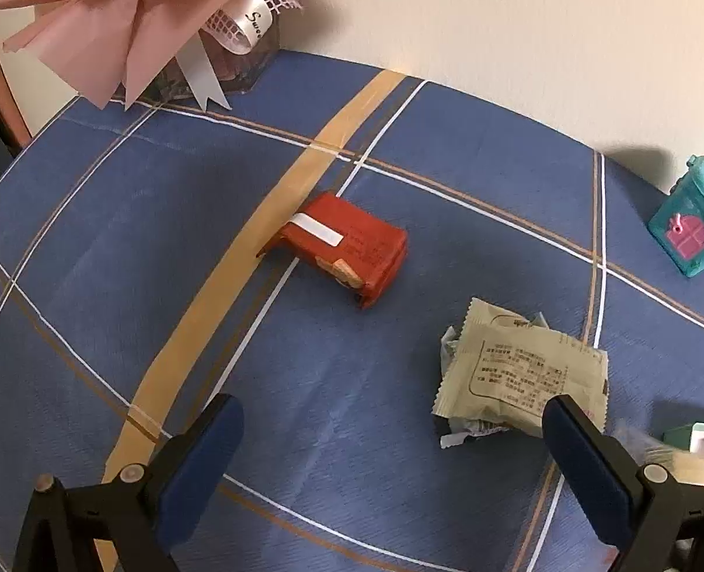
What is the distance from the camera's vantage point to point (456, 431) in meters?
0.162

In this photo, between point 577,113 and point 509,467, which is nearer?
point 509,467

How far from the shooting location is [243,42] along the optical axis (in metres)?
0.201

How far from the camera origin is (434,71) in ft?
1.029

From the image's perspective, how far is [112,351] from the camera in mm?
188

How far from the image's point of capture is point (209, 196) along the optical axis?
0.799ft

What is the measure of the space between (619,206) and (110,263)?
423 millimetres

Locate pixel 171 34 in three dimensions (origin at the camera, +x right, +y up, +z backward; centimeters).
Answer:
(-12.4, 16.4, -17.0)

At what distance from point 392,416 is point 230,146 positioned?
237 mm

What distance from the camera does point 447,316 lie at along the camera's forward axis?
20.4 centimetres

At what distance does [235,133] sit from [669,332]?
1.297ft

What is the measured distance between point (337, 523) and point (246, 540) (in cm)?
5.0

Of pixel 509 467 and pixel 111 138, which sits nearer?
pixel 509 467

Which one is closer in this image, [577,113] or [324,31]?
[577,113]

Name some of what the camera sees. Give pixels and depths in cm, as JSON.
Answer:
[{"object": "blue plaid tablecloth", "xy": [218, 187], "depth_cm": 24.7}, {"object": "red packet", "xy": [343, 251], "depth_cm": 19.6}, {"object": "beige packet", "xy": [524, 370], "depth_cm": 14.7}, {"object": "cream wall", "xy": [568, 11], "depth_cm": 20.1}]

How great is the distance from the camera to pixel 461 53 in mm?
286

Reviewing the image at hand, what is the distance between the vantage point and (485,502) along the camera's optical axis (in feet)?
0.508

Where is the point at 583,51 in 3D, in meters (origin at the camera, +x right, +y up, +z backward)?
(0.202, 0.219, -0.222)
